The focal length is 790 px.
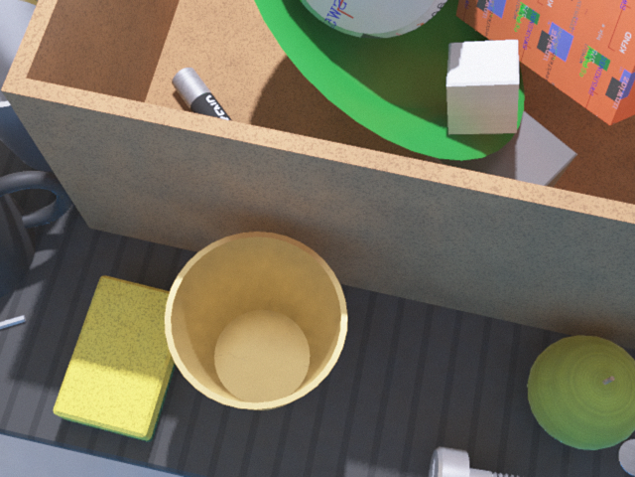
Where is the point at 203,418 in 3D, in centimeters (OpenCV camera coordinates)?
(-6.8, 10.8, 47.3)

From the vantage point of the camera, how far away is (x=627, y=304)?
1.412 ft

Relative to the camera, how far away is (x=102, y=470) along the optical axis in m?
1.189

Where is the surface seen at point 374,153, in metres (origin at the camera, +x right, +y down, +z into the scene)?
(0.025, -0.037, 0.350)

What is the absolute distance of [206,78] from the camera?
55.3 cm

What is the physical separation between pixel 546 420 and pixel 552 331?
7.2 cm

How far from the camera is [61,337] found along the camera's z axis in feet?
1.601

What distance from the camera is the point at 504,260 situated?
411 mm

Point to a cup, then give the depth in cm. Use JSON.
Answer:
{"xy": [256, 320], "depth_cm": 49.2}

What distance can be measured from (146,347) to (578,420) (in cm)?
24.4

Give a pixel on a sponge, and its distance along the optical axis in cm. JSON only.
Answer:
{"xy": [119, 362], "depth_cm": 45.8}

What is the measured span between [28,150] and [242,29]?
17.7 centimetres

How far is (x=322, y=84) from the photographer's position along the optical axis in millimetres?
392

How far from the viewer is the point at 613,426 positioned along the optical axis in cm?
43.0

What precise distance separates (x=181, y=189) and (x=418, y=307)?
174 millimetres

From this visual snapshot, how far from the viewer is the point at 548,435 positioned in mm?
477

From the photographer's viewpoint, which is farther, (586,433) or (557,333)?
(557,333)
